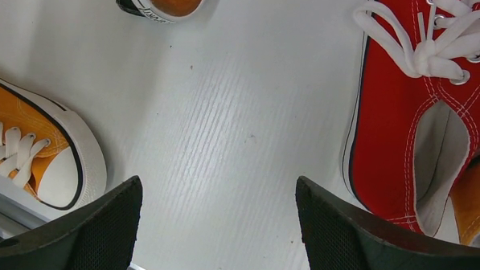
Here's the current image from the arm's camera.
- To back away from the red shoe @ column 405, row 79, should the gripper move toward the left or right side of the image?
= left
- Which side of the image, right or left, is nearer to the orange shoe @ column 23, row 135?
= left
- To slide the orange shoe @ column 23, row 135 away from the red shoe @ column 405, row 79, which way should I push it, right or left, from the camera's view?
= left
